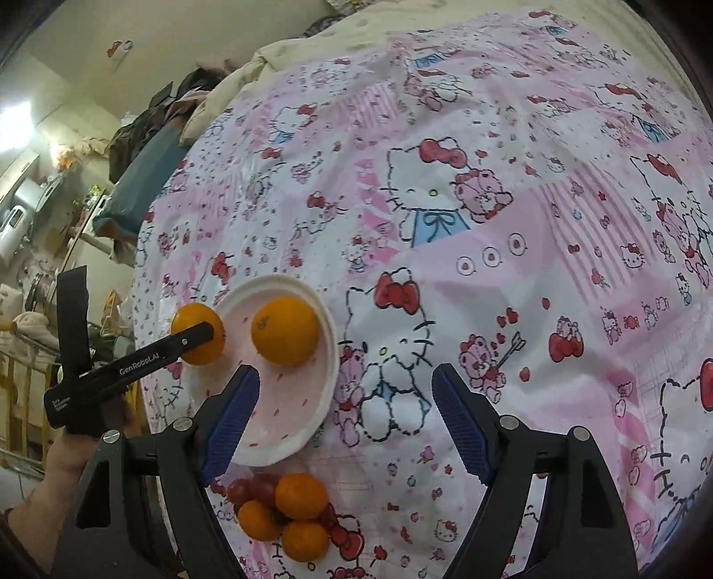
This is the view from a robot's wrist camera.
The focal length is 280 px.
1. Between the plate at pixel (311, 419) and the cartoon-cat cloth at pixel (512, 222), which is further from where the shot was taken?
plate
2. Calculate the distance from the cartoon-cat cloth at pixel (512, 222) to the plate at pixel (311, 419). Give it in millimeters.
224
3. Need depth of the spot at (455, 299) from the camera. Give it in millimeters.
190
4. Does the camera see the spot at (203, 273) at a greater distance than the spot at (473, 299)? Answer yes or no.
yes
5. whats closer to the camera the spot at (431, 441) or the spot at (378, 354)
spot at (431, 441)
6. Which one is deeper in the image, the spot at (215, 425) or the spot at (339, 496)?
spot at (339, 496)
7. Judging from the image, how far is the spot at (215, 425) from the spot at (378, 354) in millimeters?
153
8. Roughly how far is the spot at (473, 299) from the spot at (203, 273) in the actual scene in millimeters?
383
